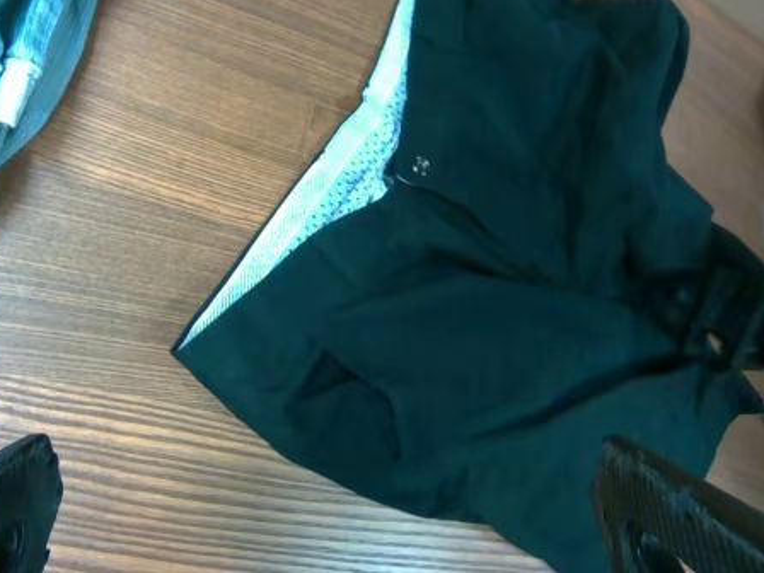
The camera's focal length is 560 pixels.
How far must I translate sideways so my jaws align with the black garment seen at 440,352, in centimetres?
Right: 8.2 cm.
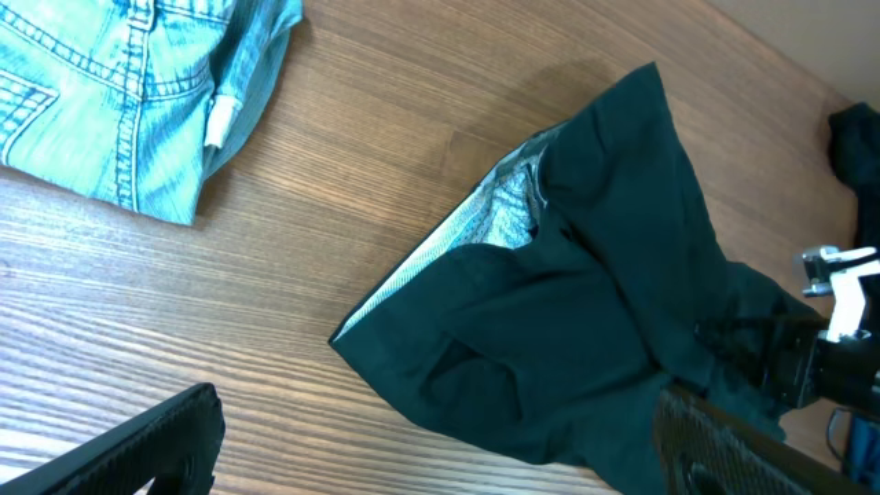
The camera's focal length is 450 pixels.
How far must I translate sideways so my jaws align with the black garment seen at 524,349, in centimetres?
Right: 7.3 cm.
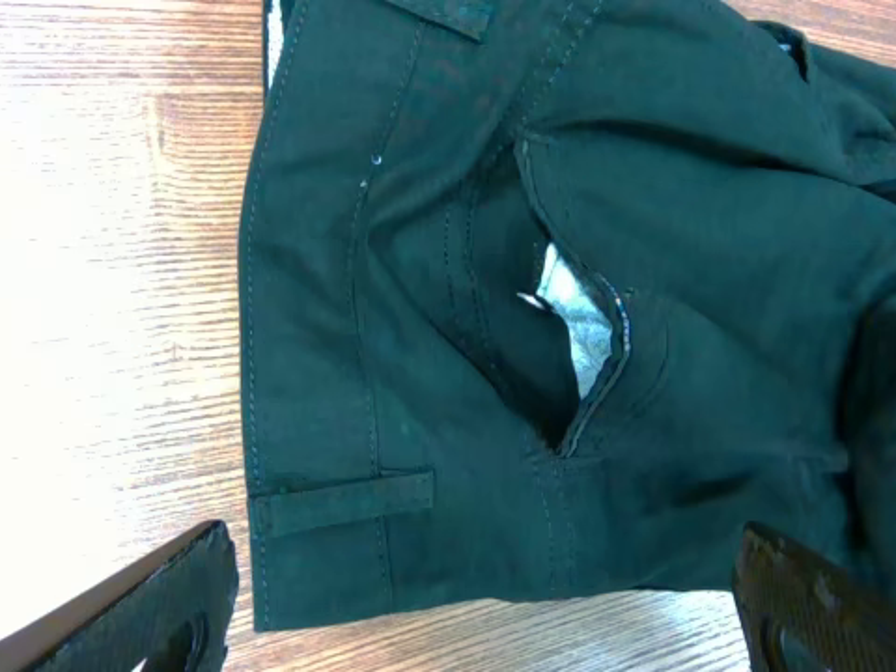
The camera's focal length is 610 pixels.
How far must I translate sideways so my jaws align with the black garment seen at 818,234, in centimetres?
Right: 14.3 cm.
